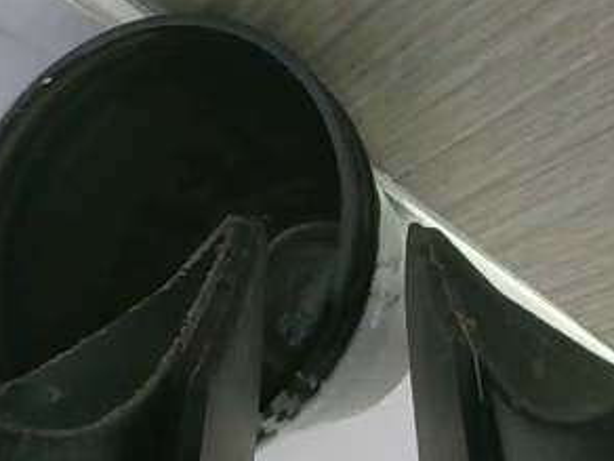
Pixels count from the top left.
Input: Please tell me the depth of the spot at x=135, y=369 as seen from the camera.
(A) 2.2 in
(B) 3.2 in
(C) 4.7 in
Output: B
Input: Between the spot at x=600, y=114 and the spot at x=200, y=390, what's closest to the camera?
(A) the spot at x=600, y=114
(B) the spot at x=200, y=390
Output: B
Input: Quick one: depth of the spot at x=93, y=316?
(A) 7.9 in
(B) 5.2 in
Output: A
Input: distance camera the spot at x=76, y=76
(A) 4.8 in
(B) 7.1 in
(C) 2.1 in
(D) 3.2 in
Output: B
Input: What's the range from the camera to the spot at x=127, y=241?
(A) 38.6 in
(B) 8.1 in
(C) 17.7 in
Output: B
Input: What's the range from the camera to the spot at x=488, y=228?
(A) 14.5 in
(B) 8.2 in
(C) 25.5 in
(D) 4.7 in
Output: B
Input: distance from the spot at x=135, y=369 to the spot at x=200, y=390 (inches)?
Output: 0.3 in
